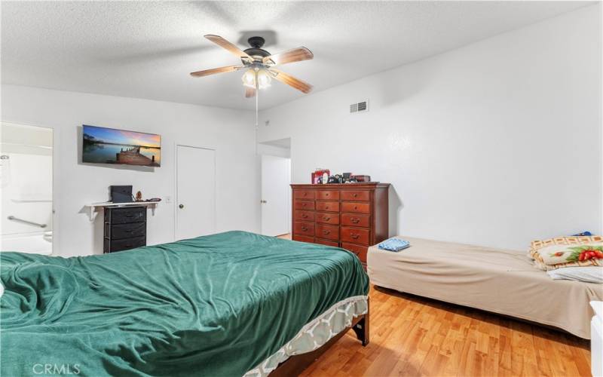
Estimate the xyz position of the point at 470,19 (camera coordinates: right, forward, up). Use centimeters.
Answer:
(174, 252, 174)

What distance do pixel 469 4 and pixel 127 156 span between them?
4897 millimetres

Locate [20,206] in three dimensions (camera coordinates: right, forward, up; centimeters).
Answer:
(-609, 530, -38)

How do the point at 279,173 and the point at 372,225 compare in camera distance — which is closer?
the point at 372,225

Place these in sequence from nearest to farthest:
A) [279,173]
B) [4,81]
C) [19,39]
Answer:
[19,39] < [4,81] < [279,173]

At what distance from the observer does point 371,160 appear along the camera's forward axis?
389 cm

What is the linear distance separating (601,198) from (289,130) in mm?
4302

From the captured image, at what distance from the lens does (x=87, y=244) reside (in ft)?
12.3

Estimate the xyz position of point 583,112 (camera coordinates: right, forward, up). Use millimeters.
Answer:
(2789, 2424, 750)

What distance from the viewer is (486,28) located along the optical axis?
2.69m

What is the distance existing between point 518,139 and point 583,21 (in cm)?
120

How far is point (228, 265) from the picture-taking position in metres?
1.72

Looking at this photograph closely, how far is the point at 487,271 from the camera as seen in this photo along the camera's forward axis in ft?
7.40

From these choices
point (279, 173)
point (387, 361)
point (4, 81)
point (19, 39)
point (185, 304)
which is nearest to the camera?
point (185, 304)

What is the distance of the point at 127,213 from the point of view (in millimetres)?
3740

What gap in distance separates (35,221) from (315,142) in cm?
647

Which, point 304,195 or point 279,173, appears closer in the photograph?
point 304,195

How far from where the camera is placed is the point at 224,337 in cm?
103

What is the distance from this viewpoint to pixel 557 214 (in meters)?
2.54

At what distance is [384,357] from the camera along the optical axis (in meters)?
1.82

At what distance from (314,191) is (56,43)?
3.45m

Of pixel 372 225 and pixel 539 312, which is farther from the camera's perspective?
pixel 372 225

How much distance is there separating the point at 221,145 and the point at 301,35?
302 centimetres
